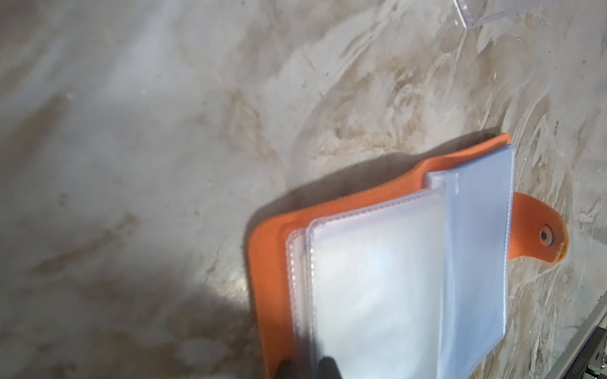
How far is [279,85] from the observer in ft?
0.28

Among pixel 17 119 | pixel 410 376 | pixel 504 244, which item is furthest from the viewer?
pixel 504 244

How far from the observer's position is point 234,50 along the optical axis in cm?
7.6

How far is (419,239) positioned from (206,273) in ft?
0.23

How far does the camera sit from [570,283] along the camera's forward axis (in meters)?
0.29

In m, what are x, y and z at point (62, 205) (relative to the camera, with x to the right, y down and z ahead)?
(-0.044, 0.003, 0.060)

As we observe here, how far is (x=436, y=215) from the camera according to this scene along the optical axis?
114 mm

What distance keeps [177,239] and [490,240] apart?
0.457 feet

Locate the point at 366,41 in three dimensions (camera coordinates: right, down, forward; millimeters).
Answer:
(19, -42, 101)

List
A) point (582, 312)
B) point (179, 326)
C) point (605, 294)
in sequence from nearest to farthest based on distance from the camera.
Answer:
point (179, 326) → point (582, 312) → point (605, 294)

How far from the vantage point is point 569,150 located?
0.781ft

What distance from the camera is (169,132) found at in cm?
7.0

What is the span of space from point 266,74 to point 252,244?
0.132ft

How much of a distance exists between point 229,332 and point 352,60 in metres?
0.08

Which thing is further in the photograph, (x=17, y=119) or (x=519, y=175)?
(x=519, y=175)

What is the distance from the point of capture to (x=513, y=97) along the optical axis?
0.17 meters

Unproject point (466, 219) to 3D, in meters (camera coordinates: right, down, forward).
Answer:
(0.067, 0.012, 0.135)

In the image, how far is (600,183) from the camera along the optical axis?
310 millimetres

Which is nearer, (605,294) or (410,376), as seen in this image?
(410,376)

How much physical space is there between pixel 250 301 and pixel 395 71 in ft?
0.27

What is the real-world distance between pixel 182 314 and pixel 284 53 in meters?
0.06

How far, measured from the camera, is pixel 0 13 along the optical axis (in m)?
0.05

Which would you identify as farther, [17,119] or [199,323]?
[199,323]
